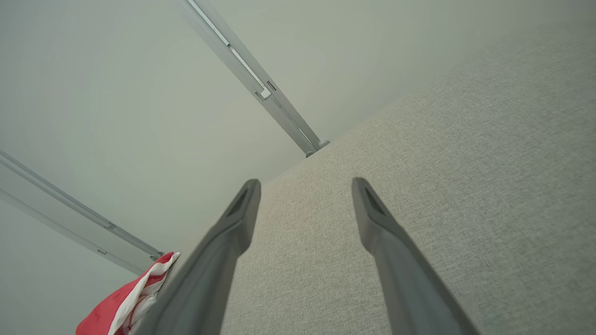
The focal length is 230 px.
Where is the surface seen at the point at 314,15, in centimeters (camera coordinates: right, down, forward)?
(4.4, -37.5, 56.2)

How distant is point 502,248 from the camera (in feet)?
0.511

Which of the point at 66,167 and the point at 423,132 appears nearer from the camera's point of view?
the point at 423,132

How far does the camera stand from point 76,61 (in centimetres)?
62.6

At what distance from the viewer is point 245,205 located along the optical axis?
0.302 ft

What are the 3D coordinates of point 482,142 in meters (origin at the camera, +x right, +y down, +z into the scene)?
(0.184, -0.023, 0.223)

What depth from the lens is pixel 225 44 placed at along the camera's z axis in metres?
0.597

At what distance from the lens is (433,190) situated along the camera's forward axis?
220 millimetres

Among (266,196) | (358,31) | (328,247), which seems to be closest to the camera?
(328,247)

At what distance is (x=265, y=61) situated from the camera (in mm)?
625

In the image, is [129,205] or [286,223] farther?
[129,205]

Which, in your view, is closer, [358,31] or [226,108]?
[358,31]

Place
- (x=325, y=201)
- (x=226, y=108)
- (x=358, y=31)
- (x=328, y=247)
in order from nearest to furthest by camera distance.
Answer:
1. (x=328, y=247)
2. (x=325, y=201)
3. (x=358, y=31)
4. (x=226, y=108)

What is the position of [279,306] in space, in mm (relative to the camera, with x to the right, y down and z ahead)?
(-19, 150, 241)

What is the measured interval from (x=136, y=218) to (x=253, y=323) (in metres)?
0.952

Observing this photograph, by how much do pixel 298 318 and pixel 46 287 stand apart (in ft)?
4.103

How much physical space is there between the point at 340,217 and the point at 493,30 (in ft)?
2.202

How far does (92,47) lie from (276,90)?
52.5 cm

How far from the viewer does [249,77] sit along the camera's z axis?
0.642m

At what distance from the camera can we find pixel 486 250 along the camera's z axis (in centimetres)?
16.1

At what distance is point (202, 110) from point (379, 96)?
0.531 meters

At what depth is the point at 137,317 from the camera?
40.1 cm

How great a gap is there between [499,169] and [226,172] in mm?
760
